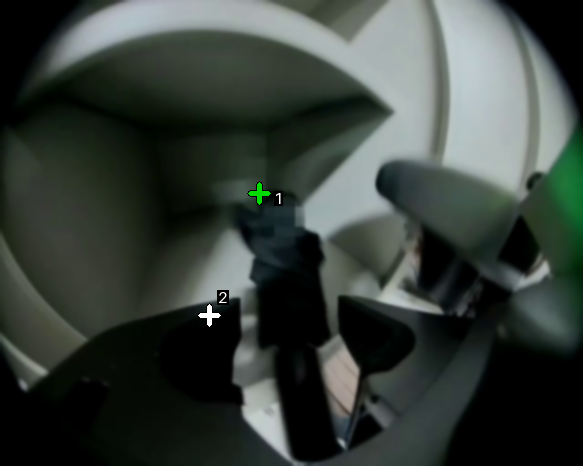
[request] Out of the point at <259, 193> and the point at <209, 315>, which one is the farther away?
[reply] point at <259, 193>
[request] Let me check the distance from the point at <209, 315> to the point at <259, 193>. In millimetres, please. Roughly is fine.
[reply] 400
